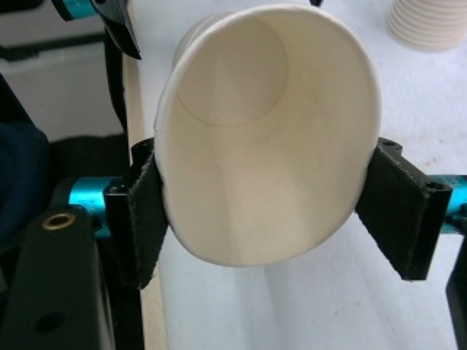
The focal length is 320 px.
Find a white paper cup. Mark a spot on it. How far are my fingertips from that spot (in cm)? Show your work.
Where the fingertips would meet: pixel (262, 193), depth: about 11.2 cm
White paper cup: pixel (266, 127), depth: about 14.3 cm
Forward = object depth - fingertip depth = 14.3 - 11.2 = 3.1 cm
Right of the fingertips: about 0.4 cm
Down from the fingertips: about -2.8 cm
Distance = sqrt(forward^2 + right^2 + down^2) = sqrt(3.1^2 + 0.4^2 + (-2.8)^2) = 4.2 cm
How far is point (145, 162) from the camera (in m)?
0.08
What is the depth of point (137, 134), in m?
0.26
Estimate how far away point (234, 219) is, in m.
0.11
